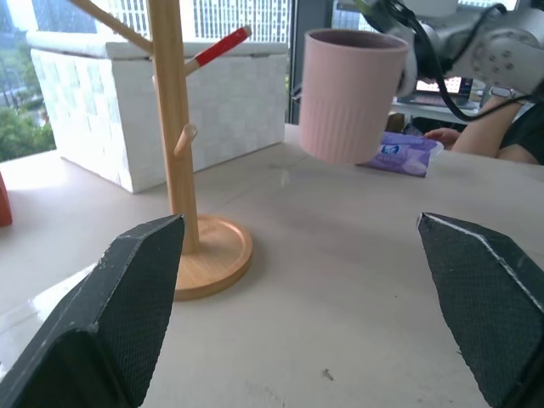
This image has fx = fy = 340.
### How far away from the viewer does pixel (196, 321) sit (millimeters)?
~255 millimeters

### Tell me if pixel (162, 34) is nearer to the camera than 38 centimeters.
yes

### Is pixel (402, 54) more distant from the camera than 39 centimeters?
no

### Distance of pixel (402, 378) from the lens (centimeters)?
~21.5 centimeters

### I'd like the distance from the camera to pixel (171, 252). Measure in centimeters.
~8.8 centimeters

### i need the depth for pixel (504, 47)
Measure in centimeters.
~28.1 centimeters

